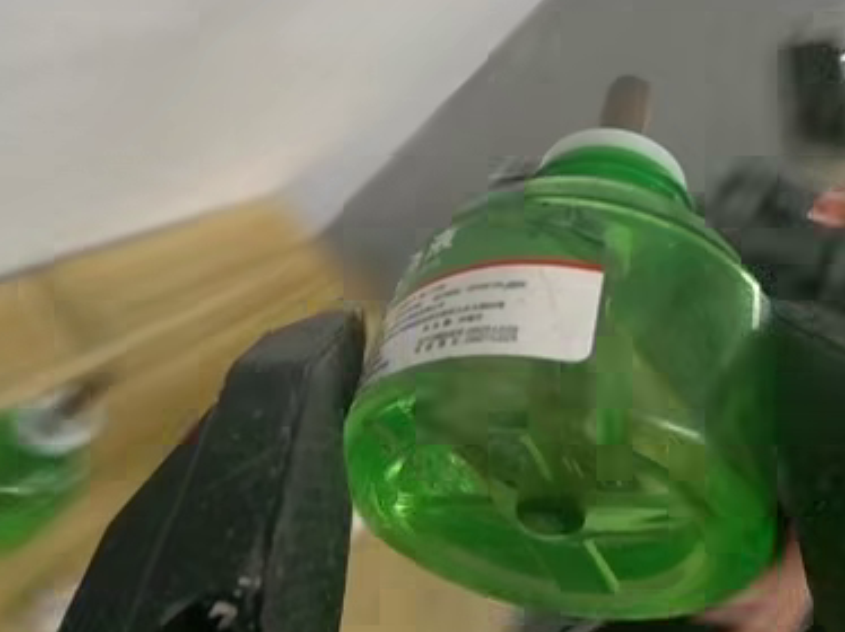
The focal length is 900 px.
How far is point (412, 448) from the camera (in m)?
0.088
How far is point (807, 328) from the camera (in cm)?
8.8
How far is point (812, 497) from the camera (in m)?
0.084
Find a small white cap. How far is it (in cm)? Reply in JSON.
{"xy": [595, 138], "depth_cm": 12.4}
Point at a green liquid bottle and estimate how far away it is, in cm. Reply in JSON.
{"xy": [561, 445], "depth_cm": 8.3}
